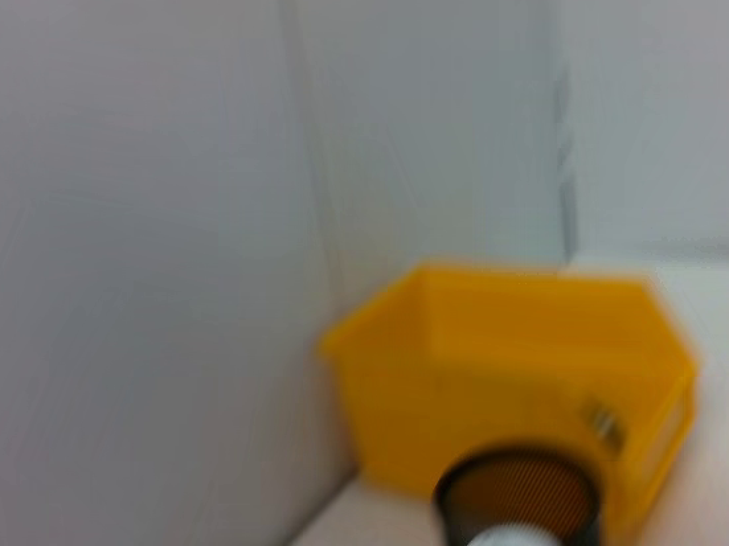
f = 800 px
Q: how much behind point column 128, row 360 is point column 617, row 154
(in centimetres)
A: Approximately 43.3 cm
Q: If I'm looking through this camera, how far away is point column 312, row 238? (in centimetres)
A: Approximately 53.9 cm
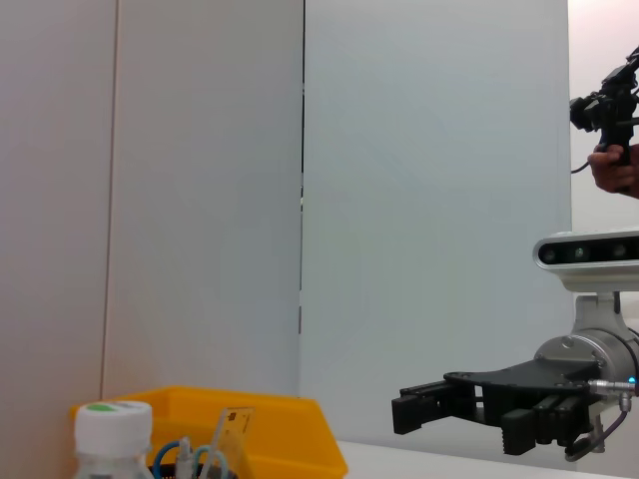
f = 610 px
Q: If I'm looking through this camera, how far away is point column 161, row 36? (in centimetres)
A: Approximately 69.9 cm
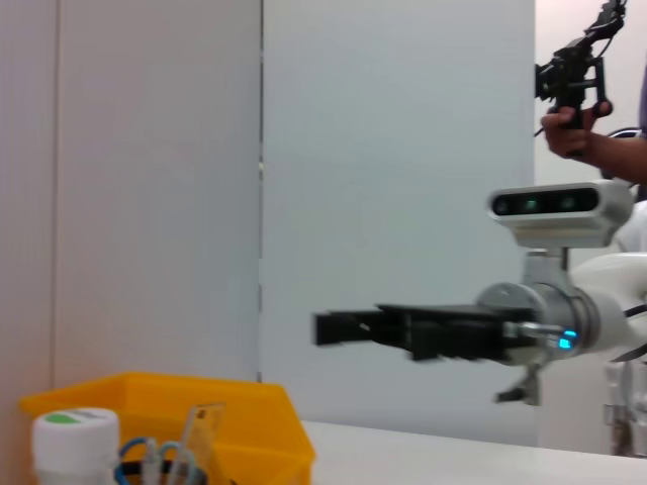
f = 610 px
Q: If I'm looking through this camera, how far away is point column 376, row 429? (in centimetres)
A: Approximately 84.8 cm
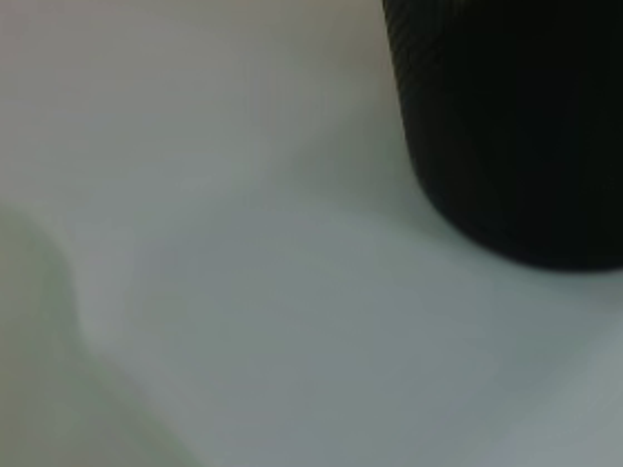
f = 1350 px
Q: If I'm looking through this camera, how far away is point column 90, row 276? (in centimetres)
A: Approximately 30.2 cm
